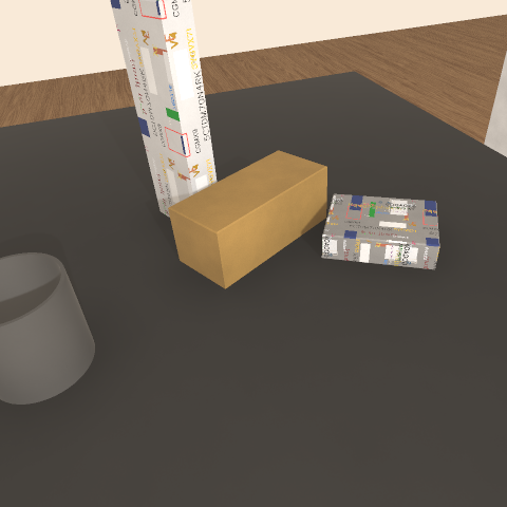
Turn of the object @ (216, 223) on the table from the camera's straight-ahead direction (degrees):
48
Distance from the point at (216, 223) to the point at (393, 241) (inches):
4.4
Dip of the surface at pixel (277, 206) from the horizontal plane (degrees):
90
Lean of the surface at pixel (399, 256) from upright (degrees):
0
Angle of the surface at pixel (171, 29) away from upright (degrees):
0
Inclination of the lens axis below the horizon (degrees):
37
